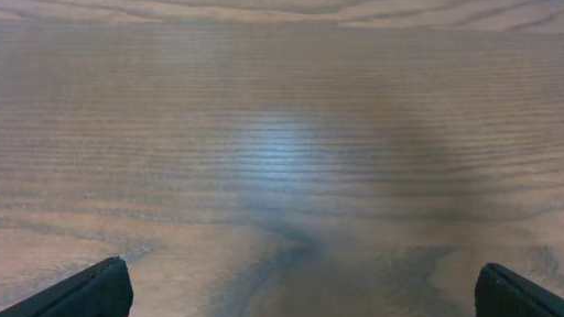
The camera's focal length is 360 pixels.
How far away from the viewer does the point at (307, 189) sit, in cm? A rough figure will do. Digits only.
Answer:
21
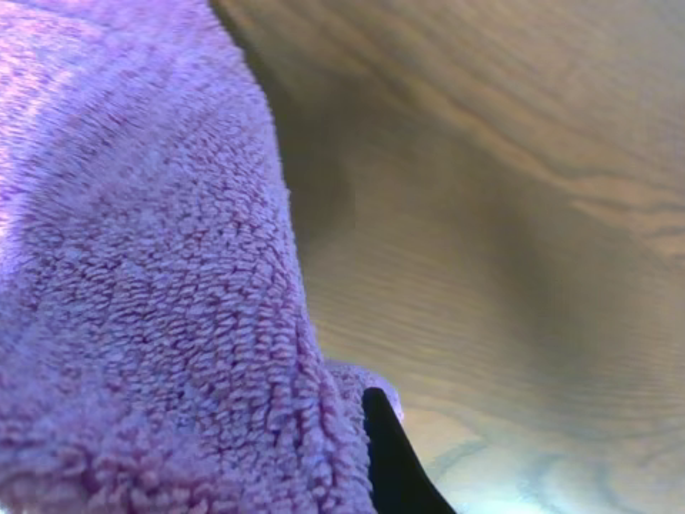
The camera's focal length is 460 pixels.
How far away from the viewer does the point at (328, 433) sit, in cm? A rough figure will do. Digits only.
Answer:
7
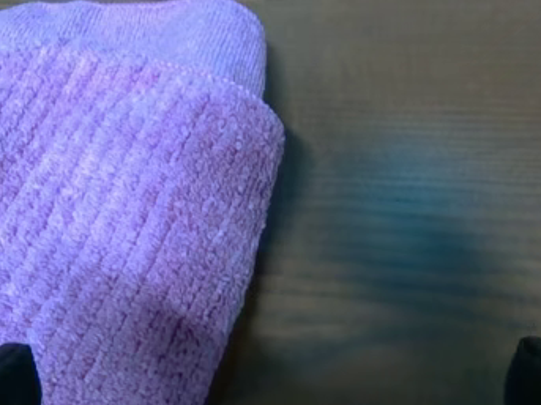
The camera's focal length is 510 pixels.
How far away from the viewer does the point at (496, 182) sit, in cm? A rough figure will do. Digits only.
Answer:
21
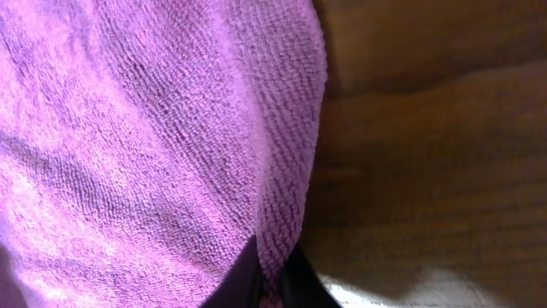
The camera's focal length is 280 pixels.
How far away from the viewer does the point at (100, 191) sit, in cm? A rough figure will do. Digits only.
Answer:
12
